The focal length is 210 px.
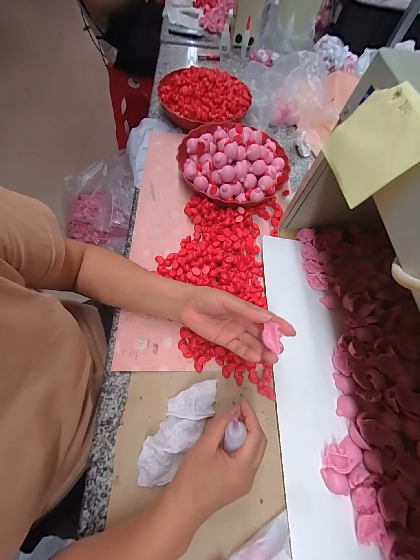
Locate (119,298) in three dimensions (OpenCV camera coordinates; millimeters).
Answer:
(-137, 28, 322)

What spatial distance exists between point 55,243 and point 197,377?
272 mm

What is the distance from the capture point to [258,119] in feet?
1.835

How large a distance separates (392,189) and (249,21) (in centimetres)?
82.4

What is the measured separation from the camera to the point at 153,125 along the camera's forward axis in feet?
1.824

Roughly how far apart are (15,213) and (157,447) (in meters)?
0.324

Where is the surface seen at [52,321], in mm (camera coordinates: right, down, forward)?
(-169, 45, 228)

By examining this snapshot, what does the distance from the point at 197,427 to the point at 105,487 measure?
0.135m

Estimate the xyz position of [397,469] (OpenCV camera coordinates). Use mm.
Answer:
(238, 240, 270)

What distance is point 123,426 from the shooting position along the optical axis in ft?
0.976

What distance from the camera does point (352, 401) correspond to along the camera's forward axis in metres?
0.314

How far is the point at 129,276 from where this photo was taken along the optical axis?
318mm

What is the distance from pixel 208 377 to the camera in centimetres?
33.2

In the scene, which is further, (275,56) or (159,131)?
(275,56)

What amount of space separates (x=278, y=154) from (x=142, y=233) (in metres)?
0.345

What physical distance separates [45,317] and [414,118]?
0.378 metres

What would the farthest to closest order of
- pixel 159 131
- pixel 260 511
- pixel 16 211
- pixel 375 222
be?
pixel 159 131, pixel 375 222, pixel 260 511, pixel 16 211

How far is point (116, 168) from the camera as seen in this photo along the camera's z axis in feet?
3.769

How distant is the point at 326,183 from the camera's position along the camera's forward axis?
0.331 meters

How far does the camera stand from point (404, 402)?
291mm

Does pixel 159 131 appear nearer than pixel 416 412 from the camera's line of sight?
No

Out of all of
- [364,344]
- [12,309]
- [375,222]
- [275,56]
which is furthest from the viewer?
[275,56]

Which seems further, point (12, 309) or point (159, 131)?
point (159, 131)
